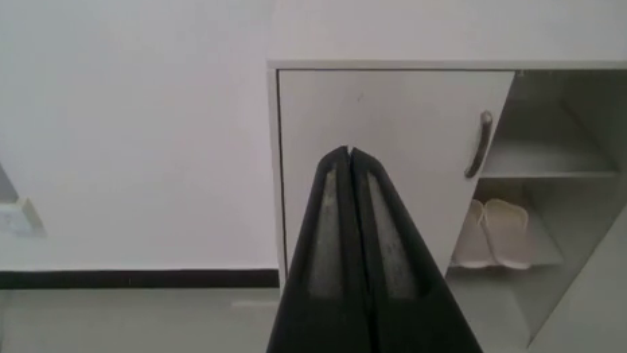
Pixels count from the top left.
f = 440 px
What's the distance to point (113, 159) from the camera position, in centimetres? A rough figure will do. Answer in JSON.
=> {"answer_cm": 77}
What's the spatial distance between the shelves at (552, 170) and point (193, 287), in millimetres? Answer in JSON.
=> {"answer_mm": 766}
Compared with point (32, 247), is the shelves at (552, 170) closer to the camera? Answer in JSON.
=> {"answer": true}
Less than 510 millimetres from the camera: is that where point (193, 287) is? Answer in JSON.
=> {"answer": false}
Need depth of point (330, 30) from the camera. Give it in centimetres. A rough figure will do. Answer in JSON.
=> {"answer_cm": 43}
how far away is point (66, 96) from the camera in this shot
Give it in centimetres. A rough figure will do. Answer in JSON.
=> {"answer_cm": 69}
